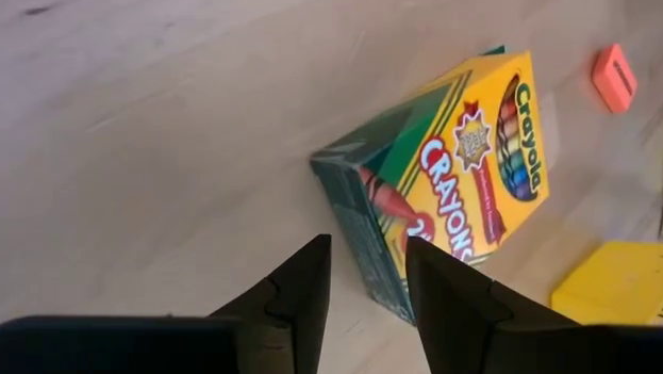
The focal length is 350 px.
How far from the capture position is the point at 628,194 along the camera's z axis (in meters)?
0.302

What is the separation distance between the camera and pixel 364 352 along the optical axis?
0.157m

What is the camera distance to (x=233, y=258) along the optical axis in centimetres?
11.6

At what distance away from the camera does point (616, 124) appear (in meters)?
0.264

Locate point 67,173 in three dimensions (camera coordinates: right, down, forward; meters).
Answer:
(-0.068, -0.004, 0.089)

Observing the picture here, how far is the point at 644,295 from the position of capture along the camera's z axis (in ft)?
0.705

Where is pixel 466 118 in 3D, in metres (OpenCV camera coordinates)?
(0.049, -0.025, 0.125)

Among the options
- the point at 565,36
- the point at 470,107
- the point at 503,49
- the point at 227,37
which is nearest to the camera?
the point at 227,37

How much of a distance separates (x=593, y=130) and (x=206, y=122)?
26.7cm

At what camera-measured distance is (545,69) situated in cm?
19.8

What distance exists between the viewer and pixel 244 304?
63mm

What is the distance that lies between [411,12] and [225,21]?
77mm

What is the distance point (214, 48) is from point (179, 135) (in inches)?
1.10

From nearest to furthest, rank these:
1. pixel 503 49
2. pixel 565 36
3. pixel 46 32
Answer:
pixel 46 32 < pixel 503 49 < pixel 565 36

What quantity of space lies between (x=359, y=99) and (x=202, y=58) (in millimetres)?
58

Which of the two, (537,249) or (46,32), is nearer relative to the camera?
(46,32)

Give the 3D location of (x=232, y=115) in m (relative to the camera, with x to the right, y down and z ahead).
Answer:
(-0.031, -0.022, 0.108)

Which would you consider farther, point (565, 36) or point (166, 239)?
point (565, 36)

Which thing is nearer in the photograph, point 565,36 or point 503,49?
point 503,49

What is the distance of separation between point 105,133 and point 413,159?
0.090 metres

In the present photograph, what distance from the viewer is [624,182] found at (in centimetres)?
29.2

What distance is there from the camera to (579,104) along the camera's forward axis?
8.93 inches

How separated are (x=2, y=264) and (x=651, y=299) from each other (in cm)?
31.2
